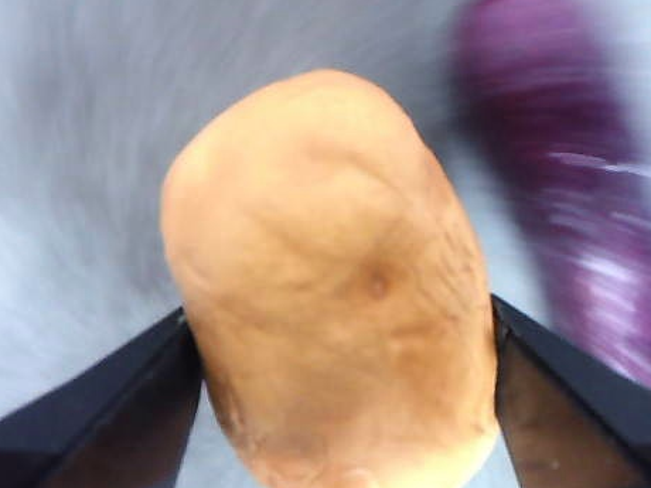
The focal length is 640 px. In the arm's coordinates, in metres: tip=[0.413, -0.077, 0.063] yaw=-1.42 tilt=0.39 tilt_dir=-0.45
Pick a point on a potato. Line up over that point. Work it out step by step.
Potato: at (334, 300)
Where the gripper would land: (344, 317)
Gap right in the picture ≈ -0.009 m
Gap up in the picture ≈ 0.010 m
Picture right, in the arm's axes = (cos(yaw), sin(yaw)) = (cos(-1.42), sin(-1.42)) = (0.150, -0.989)
Picture up, in the arm's axes = (-sin(yaw), cos(yaw)) = (0.989, 0.150)
Move = gap right * picture right + gap up * picture up = -0.009 * (0.150, -0.989) + 0.010 * (0.989, 0.150) = (0.009, 0.010) m
Target = tip + move = (0.413, -0.077) + (0.009, 0.010) = (0.422, -0.067) m
Length of the move = sqrt(0.009^2 + 0.010^2) = 0.013 m
Lined up already (within 0.02 m)? 0.013 < 0.02, so yes
